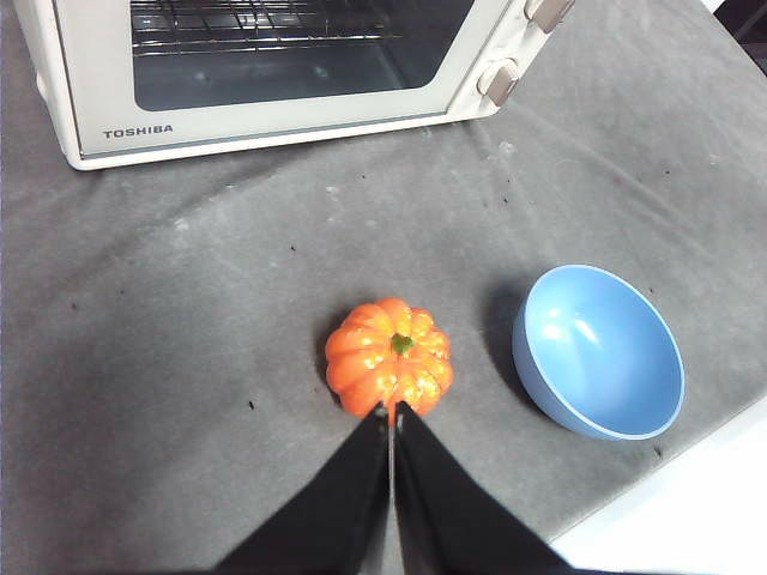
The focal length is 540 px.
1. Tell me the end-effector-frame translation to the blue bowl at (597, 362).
Using the gripper's own axes, the move from the fingertips to the blue bowl at (597, 362) is 6.7 in right, 5.7 in down and 11.8 in forward.
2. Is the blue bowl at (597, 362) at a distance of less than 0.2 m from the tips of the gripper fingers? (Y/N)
N
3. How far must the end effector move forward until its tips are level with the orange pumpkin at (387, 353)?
Around 8.0 in forward.
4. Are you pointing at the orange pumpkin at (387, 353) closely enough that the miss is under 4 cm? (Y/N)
N
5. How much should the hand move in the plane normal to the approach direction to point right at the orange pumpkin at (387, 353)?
Move the gripper 0.2 in left and 3.5 in down.
